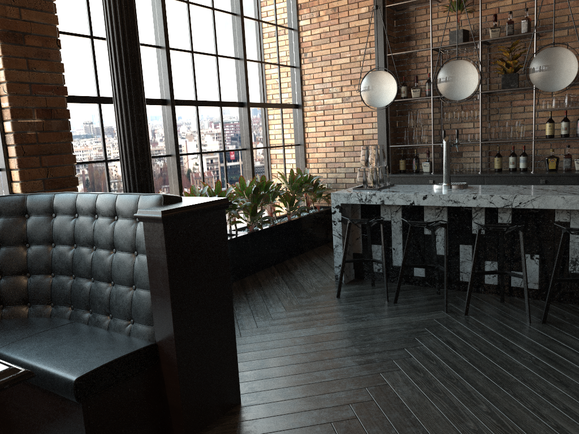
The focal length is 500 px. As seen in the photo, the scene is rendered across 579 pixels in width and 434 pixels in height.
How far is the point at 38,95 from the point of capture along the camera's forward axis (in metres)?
3.81

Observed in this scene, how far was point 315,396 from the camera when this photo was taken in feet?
9.22

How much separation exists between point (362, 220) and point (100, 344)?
248 centimetres

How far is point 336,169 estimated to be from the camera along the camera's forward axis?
6922 mm

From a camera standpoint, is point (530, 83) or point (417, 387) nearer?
point (417, 387)

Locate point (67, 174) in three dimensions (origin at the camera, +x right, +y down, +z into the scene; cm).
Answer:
(-177, -34, 401)

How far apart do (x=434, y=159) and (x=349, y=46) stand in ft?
6.04

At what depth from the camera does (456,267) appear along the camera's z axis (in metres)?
4.45

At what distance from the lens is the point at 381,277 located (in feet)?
16.0

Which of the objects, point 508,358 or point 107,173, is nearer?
point 508,358

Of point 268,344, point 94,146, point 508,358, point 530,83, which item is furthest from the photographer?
point 530,83

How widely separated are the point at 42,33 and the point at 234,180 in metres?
2.70

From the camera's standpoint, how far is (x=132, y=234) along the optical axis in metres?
2.57

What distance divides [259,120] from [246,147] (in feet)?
1.52

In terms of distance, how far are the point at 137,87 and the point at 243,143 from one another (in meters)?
2.99

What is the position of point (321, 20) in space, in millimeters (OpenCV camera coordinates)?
(426, -2622, 6691)

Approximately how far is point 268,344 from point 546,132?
13.3ft

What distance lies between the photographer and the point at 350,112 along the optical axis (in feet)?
21.9

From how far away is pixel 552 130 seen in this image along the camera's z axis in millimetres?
5535

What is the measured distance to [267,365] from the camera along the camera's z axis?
3.24 m

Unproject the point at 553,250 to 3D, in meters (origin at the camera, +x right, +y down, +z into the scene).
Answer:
(2.10, 0.27, 3.99)

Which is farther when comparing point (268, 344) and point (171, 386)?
point (268, 344)

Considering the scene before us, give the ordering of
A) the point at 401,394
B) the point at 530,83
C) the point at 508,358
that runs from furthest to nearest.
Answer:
the point at 530,83, the point at 508,358, the point at 401,394
